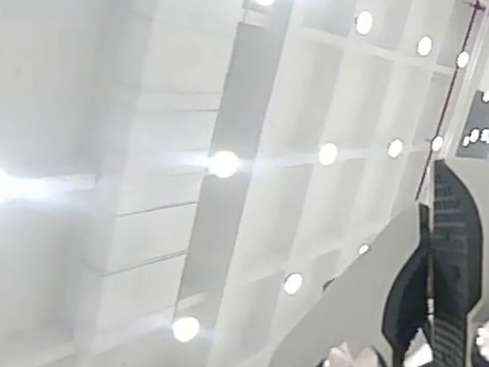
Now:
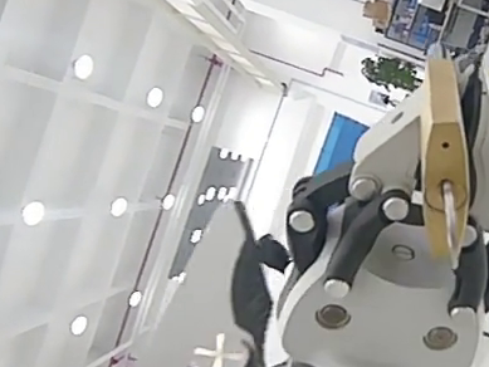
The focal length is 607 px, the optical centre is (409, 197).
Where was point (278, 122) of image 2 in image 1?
out of view
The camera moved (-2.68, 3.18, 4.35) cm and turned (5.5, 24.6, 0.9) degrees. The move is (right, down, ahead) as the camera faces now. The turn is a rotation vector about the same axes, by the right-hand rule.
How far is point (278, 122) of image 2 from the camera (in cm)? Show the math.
In image 1: out of view, so can't triangulate
Depth ≈ 689.3 cm
